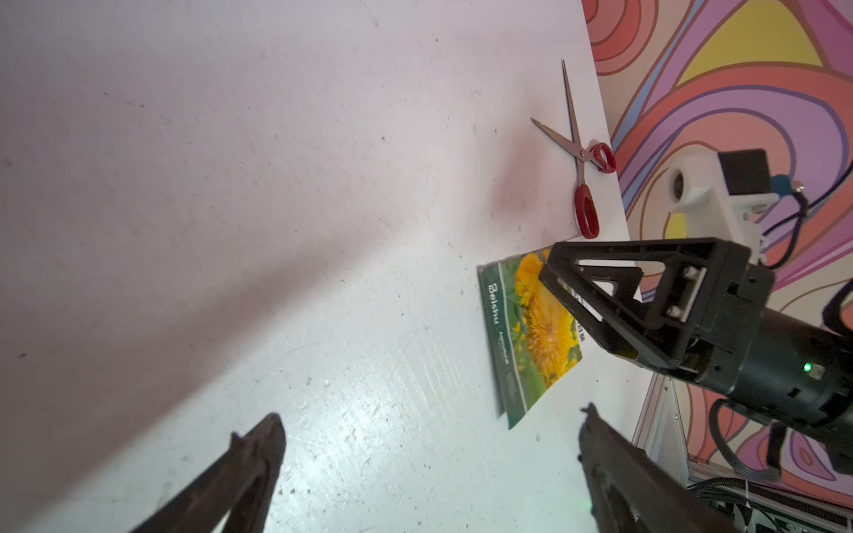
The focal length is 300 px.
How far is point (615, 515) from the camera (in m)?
0.08
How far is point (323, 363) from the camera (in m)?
0.14
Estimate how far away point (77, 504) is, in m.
0.09
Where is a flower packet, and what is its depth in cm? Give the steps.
Location: (534, 345)
Edge pixels: (515, 256), (545, 391)
Apparent size = √((545 - 515)² + (391 - 256)²) = 138 px
Actual size ≈ 11.5 cm
Distance = focal length · actual size / apparent size = 300 · 11.5 / 138 = 25.0 cm
